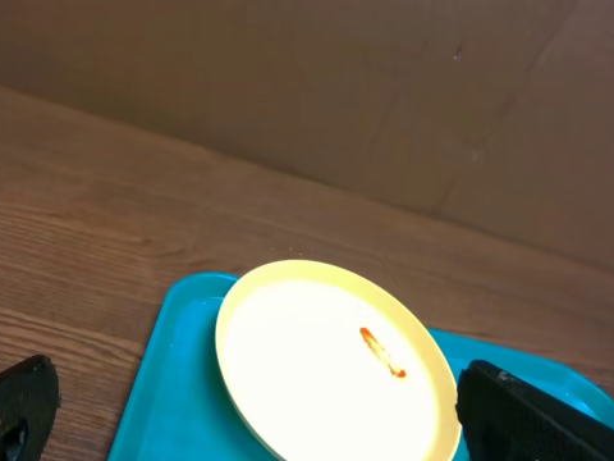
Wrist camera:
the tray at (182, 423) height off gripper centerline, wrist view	5.7 inches down.
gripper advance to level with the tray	4.1 inches.
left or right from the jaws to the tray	Left.
